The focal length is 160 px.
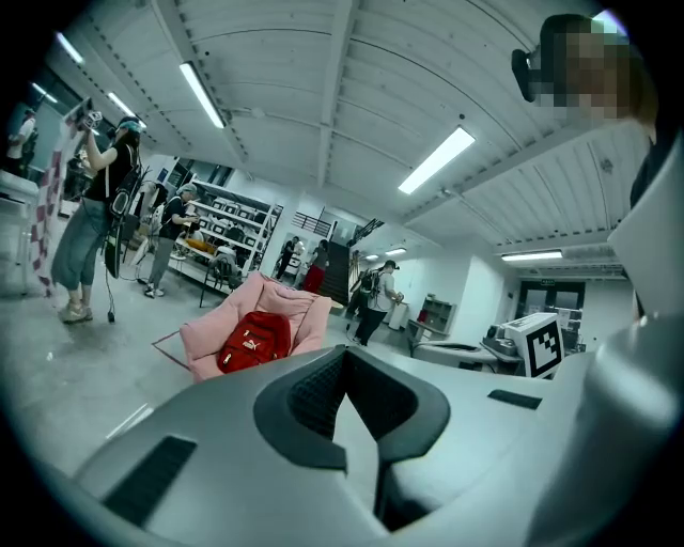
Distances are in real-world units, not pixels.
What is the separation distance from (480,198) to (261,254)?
158.83 inches

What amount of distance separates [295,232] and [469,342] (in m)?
5.83

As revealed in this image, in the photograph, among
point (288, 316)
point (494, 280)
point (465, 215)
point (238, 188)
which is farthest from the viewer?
point (238, 188)

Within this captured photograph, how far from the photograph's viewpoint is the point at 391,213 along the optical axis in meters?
3.55

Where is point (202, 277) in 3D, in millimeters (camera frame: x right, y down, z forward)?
(-2779, 119, 2577)

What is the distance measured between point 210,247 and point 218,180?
3.30 metres

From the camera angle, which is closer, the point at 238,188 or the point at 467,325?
the point at 467,325

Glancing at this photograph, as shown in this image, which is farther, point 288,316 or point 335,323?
point 335,323

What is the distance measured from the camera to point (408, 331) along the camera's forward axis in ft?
12.07

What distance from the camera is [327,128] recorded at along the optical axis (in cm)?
164.4

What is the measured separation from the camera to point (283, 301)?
1.08 meters

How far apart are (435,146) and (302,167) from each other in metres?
2.63

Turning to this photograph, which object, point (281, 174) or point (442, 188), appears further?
point (281, 174)

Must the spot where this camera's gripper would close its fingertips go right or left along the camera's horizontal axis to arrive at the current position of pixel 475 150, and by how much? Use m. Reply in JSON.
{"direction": "right", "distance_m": 1.518}

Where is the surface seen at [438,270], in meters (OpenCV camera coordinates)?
(2.351, -0.010, 3.669)

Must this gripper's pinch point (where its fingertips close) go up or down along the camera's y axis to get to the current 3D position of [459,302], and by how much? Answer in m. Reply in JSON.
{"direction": "down", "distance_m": 0.592}

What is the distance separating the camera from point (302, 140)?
7.138ft

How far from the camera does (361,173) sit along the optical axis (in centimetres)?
265.1

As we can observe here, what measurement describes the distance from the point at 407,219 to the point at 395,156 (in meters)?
1.69

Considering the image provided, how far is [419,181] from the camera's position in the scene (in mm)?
1794

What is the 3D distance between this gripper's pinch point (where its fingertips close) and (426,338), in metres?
3.44

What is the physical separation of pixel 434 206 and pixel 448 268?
63.39 inches

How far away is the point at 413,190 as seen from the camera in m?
2.03

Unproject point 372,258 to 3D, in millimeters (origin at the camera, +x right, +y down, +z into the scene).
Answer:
(993, -462, 5541)

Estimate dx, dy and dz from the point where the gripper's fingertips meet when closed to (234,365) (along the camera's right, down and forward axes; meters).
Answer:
(-0.496, 0.371, 0.469)

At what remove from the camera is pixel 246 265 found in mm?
2510

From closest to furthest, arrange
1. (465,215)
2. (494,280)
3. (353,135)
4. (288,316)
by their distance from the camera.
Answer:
1. (288,316)
2. (353,135)
3. (465,215)
4. (494,280)
